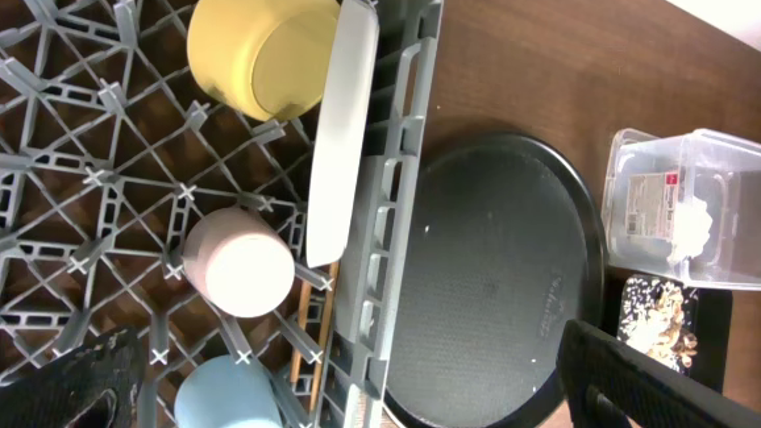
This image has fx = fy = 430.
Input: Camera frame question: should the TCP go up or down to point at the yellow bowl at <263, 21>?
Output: up
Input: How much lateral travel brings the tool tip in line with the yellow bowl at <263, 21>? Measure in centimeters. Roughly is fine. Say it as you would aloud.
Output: left: five centimetres
